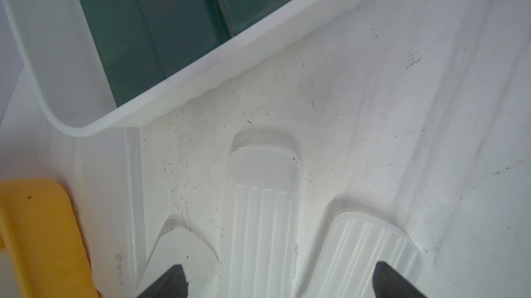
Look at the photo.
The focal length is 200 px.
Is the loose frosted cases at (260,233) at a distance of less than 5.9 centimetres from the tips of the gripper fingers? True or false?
False.
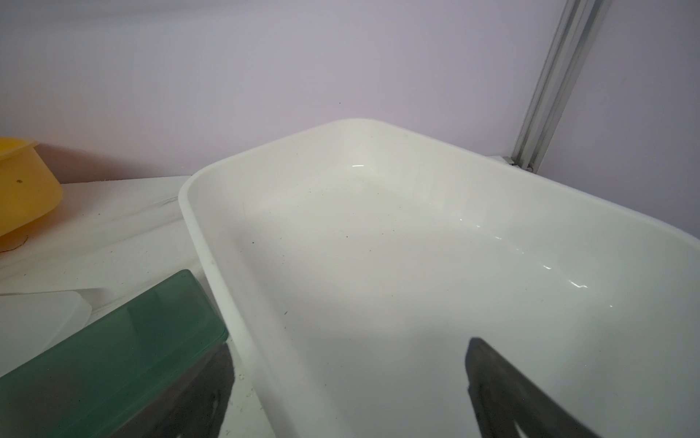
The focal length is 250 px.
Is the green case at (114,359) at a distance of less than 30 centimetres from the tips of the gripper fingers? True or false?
True.
